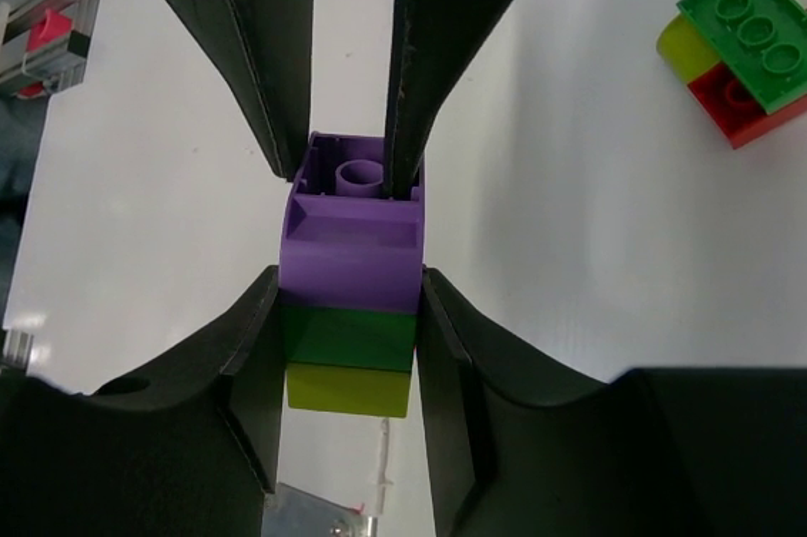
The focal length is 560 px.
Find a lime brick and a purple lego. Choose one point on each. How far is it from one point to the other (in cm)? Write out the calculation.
Lime brick: at (317, 388), depth ≈ 14.1 cm
Purple lego: at (352, 245), depth ≈ 12.1 cm
Offset in the image plane ≈ 3.9 cm
Depth offset = 14.1 - 12.1 = 2.0 cm
Distance = √(offset in the image plane² + depth offset²) = √(3.9² + 2.0²) = 4.4 cm
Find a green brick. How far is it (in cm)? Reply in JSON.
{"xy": [355, 338], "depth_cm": 13.0}
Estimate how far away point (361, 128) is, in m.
0.389
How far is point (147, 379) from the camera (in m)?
0.077
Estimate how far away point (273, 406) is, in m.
0.114
